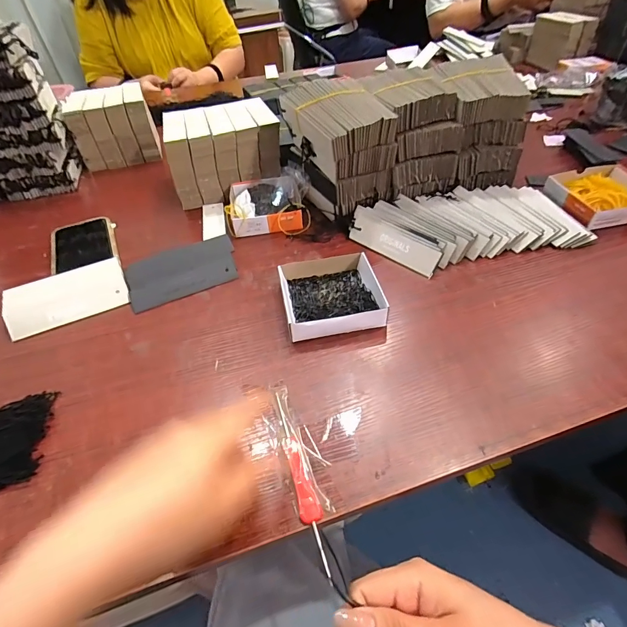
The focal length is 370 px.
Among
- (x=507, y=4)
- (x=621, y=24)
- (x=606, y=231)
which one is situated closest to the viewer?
(x=606, y=231)

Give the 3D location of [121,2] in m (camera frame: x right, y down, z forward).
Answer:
(-0.570, -0.925, 1.101)

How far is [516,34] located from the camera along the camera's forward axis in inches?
40.50

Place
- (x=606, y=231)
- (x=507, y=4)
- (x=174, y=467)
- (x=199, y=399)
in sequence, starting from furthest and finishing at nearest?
(x=507, y=4), (x=606, y=231), (x=199, y=399), (x=174, y=467)

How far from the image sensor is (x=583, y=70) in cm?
84.1

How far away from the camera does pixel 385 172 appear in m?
0.506

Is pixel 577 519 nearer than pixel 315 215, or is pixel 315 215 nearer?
pixel 315 215

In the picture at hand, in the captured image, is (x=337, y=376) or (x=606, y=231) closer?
(x=337, y=376)

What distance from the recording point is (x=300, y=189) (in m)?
0.548

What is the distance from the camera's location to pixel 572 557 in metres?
0.856

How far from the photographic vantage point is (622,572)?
81.6 cm

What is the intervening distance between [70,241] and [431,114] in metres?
0.667

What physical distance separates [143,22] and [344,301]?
1.274 metres

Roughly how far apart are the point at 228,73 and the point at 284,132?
2.892ft

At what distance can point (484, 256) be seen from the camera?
463mm

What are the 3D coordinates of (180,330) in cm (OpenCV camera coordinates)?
(-14.7, 1.8, 40.6)

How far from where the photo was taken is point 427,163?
1.665 ft

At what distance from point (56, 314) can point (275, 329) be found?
25.3cm

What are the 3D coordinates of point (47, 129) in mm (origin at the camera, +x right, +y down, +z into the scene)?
(-415, -288, 579)

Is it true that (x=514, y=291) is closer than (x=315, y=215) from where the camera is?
Yes

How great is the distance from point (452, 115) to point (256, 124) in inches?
10.71

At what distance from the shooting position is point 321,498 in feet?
0.903

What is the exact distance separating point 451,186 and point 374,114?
17.4cm
